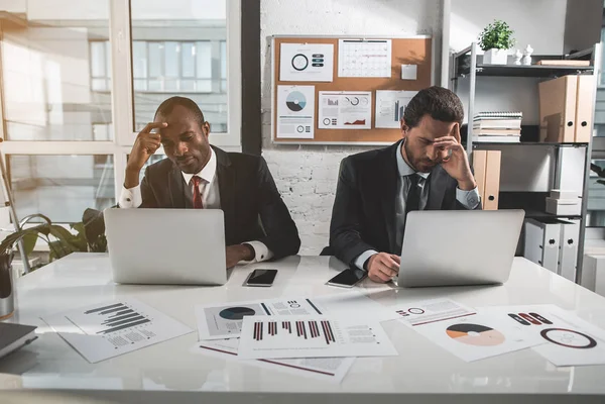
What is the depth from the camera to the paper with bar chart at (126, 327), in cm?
95.8
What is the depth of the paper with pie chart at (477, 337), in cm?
91.5
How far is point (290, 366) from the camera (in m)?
0.788
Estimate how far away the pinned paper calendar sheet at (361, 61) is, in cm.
278.1
